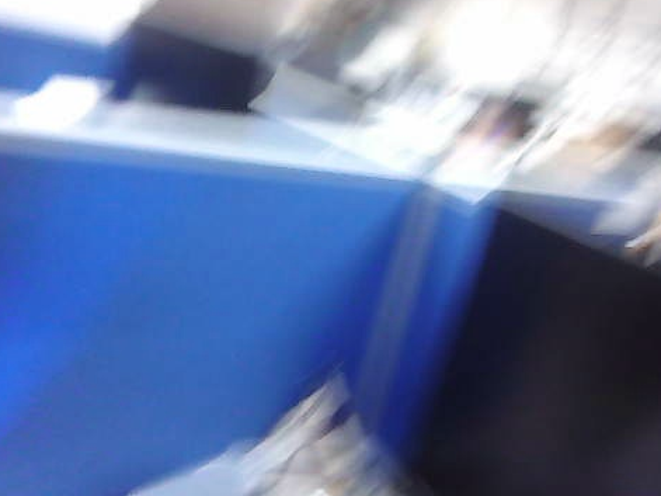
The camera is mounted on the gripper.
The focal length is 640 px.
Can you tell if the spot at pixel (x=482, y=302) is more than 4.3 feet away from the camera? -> No.
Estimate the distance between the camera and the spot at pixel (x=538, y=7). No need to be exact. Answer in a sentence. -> From the viewpoint of this photo, the spot at pixel (x=538, y=7) is 11 feet away.
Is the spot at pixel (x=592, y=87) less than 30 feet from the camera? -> Yes.
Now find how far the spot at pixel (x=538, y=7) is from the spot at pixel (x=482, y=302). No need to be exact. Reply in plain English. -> Straight-line distance, the spot at pixel (x=482, y=302) to the spot at pixel (x=538, y=7): 10 feet.
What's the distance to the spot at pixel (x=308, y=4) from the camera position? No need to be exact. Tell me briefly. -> The spot at pixel (x=308, y=4) sits 12 feet from the camera.
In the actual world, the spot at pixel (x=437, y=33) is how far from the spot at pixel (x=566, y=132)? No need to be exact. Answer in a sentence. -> The distance separating the spot at pixel (x=437, y=33) and the spot at pixel (x=566, y=132) is roughly 3 feet.
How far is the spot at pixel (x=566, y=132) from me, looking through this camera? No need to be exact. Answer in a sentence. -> From where the picture was taken, the spot at pixel (x=566, y=132) is about 10 feet away.
